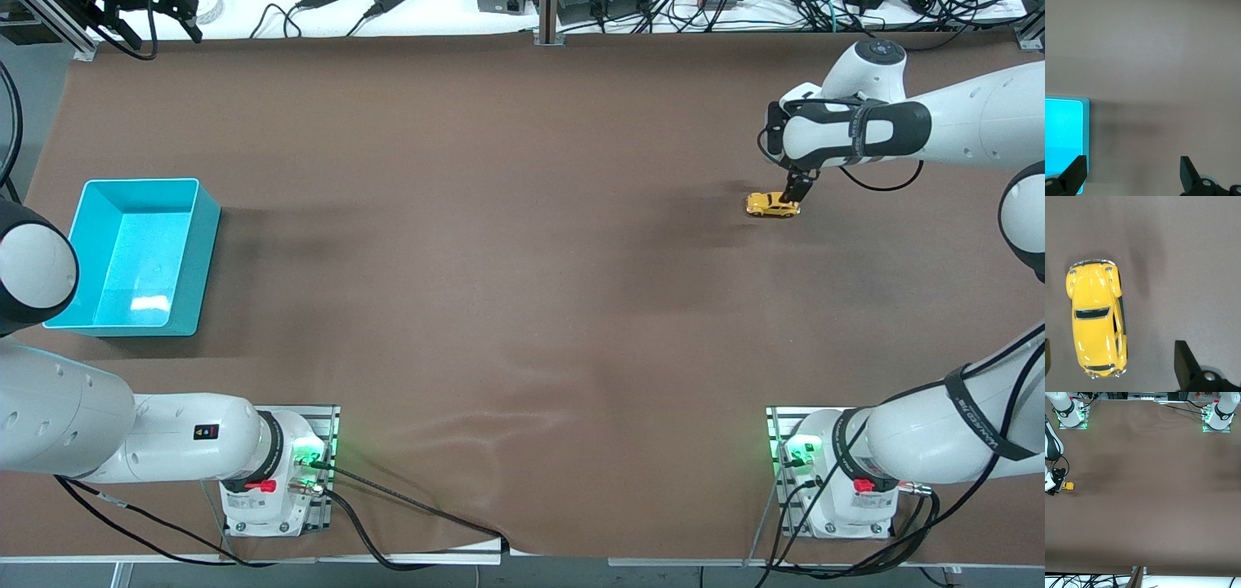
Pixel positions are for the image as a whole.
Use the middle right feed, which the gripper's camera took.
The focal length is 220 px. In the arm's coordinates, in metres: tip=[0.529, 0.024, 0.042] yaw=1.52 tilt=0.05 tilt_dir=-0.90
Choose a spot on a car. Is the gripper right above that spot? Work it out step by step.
Car: at (1096, 315)
Where the gripper would land: (1115, 338)
Gap right in the image ≈ -0.014 m
Gap up in the image ≈ 0.019 m
Image right, in the arm's axes = (cos(yaw), sin(yaw)) = (cos(1.52), sin(1.52)) = (0.051, 0.999)
Image up, in the arm's axes = (-sin(yaw), cos(yaw)) = (-0.999, 0.051)
Move = gap right × image right + gap up × image up = -0.014 × (0.051, 0.999) + 0.019 × (-0.999, 0.051) = (-0.020, -0.013) m
Target = tip + move = (0.529, 0.024) + (-0.020, -0.013) = (0.509, 0.011) m
Length of the move = √((-0.020)² + (-0.013)²) = 0.024 m
Lined up (within 0.02 m)? 0.024 ≥ 0.02, so no
